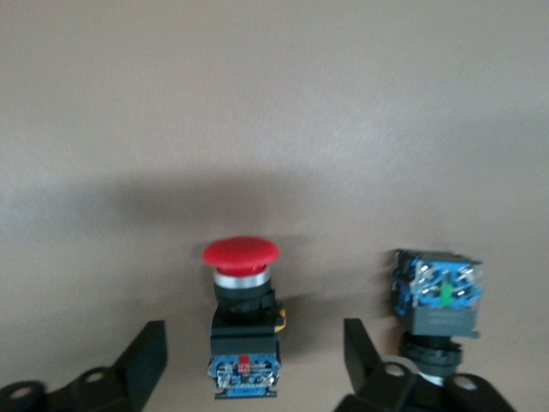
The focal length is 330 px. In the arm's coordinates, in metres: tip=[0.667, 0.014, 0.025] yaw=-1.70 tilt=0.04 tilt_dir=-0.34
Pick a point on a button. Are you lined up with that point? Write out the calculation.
Button: at (242, 319)
Where the gripper would land: (254, 328)
Gap right in the picture ≈ -0.005 m
Gap up in the picture ≈ 0.003 m
Picture right, in the arm's axes = (cos(yaw), sin(yaw)) = (cos(-1.70), sin(-1.70)) = (-0.129, -0.992)
Picture up, in the arm's axes = (-sin(yaw), cos(yaw)) = (0.992, -0.129)
Move = gap right × picture right + gap up × picture up = -0.005 × (-0.129, -0.992) + 0.003 × (0.992, -0.129) = (0.004, 0.005) m
Target = tip + move = (0.667, 0.014) + (0.004, 0.005) = (0.671, 0.019) m
Distance to move = √(0.004² + 0.005²) = 0.006 m
Lined up (within 0.02 m)? 0.006 < 0.02, so yes
